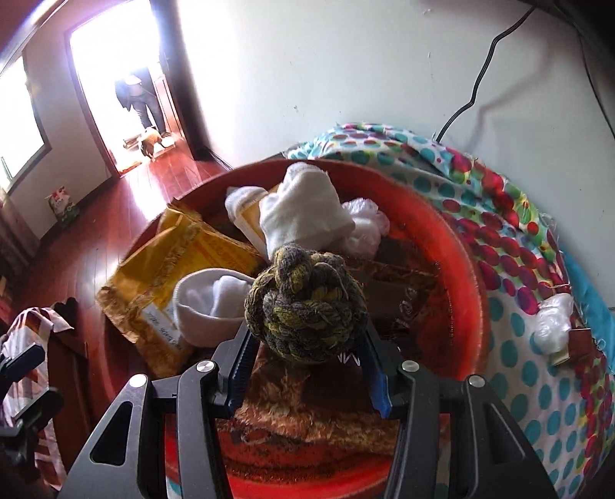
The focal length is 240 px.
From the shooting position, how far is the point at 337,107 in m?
0.442

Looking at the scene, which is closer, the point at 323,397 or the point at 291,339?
the point at 291,339

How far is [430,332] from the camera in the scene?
16.3 cm

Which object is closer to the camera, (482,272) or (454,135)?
(482,272)

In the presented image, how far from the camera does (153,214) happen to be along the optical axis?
4.444 ft

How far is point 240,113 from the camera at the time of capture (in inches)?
33.44

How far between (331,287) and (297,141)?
668 mm

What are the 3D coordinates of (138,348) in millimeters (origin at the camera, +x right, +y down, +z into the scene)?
(-128, 67, 138)

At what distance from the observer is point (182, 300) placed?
13.3cm

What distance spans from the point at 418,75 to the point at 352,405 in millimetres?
426

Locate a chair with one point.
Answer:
(67,390)

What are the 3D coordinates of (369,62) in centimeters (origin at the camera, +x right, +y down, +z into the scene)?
(11.2, -36.0, 30.7)

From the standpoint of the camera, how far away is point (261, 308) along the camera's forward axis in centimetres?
9.1

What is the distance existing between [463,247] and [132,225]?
1.785 metres

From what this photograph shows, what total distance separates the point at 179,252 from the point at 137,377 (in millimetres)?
129

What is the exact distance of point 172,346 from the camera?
14.7cm

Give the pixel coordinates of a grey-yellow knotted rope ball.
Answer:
(304, 299)

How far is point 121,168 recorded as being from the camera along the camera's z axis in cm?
201.6

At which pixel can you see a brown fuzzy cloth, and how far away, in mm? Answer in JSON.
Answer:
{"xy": [308, 407], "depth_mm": 108}

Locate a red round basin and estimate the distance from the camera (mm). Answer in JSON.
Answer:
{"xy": [461, 246], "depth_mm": 166}
